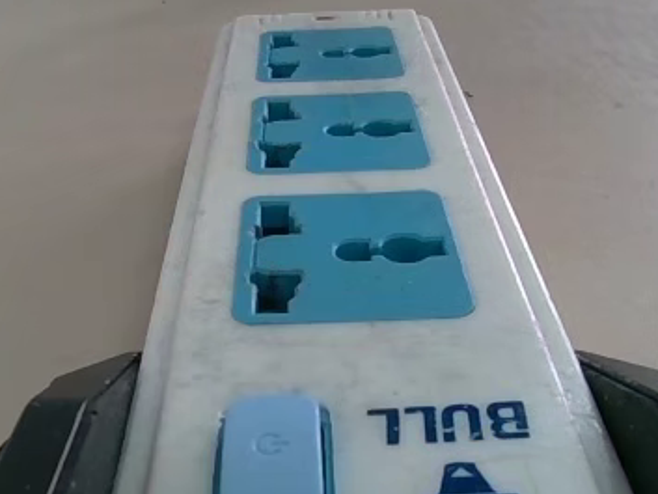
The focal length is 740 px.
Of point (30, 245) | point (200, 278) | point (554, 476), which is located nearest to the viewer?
point (554, 476)

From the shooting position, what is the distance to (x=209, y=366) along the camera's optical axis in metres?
0.086

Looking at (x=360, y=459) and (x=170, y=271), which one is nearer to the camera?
(x=360, y=459)

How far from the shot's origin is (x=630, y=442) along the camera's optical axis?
0.077 meters

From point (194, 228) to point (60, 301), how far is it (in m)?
0.050

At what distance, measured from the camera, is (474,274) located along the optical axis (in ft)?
0.330

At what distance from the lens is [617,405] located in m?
0.081

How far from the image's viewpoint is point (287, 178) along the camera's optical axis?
126 millimetres

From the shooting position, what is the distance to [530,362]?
85 mm

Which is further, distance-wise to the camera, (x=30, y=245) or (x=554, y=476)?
(x=30, y=245)

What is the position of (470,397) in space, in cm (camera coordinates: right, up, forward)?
(1.6, -1.7, 8.1)

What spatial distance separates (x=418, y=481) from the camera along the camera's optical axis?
0.239ft

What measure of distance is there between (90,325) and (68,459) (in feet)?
0.258

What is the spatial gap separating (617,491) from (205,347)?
0.157 ft

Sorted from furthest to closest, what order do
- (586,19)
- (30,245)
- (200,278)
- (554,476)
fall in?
1. (586,19)
2. (30,245)
3. (200,278)
4. (554,476)

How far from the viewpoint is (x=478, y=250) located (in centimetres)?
10.6

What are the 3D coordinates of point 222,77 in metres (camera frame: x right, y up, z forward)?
(-0.024, 0.038, 0.168)

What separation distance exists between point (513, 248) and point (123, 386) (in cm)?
5.8

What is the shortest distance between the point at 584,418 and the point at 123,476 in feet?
0.161

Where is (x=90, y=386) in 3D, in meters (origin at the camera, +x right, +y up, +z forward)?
(-0.027, -0.016, 0.080)

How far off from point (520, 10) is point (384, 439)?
242 millimetres

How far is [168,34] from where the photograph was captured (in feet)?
0.893
